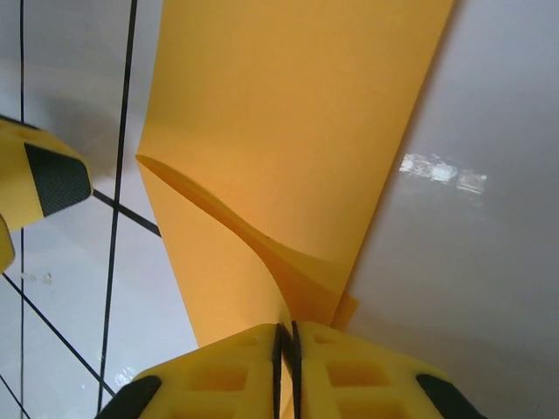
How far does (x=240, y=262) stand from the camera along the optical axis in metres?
0.113

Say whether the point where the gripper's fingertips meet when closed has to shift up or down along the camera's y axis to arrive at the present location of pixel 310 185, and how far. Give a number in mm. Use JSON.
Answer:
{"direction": "up", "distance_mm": 42}

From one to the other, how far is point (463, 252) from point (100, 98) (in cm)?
15.2

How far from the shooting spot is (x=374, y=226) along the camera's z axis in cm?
8.7

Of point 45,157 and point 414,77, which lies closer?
point 414,77

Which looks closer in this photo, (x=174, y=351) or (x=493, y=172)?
(x=493, y=172)

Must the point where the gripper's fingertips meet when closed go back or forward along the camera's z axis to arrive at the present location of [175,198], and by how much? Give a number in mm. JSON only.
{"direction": "forward", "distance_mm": 35}

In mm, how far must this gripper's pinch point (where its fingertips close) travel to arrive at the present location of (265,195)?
42

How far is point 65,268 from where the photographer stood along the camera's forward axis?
0.625 feet

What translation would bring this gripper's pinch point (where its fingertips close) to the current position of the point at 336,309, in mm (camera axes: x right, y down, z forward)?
(14, -8, 3)

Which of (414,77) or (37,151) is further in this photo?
(37,151)

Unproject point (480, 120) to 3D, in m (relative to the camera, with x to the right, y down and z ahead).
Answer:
(0.042, -0.019, 0.071)

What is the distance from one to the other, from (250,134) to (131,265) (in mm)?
88

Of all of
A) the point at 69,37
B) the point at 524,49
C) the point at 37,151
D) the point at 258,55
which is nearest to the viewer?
the point at 524,49

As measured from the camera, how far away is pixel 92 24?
0.478 ft

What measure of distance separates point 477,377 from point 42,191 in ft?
0.500

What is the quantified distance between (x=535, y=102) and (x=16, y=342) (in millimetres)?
327

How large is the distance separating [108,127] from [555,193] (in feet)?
0.510

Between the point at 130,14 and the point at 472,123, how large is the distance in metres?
0.127

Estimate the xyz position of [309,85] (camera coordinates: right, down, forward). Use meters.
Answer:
(0.008, -0.034, 0.091)

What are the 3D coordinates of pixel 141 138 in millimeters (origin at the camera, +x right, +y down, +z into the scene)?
(-55, -30, 136)

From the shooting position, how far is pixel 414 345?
0.280 feet

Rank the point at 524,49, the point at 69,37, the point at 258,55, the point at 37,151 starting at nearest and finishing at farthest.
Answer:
the point at 524,49
the point at 258,55
the point at 37,151
the point at 69,37

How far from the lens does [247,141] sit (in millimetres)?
106

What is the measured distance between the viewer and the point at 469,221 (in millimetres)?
75

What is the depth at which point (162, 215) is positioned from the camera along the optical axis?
0.134 meters

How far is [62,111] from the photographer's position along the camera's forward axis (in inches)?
6.69
